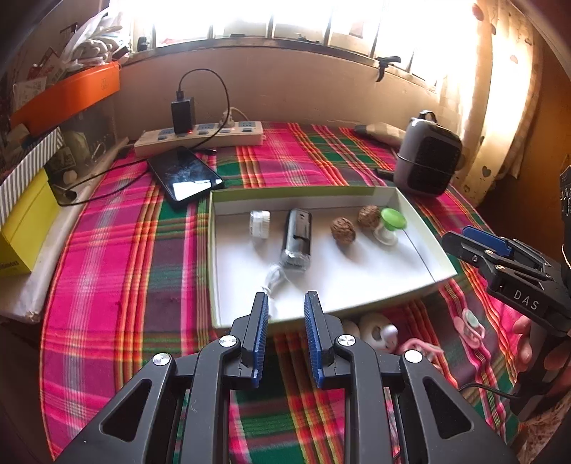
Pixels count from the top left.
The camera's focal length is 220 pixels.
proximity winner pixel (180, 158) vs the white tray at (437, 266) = The white tray at (437, 266).
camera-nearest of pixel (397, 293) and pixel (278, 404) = Pixel (278, 404).
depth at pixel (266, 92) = 44.7 centimetres.
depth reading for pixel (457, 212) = 33.2 centimetres.
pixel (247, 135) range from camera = 36.1 centimetres.
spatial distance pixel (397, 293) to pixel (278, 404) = 12.6 centimetres.
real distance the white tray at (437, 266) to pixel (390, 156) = 33.3 centimetres.
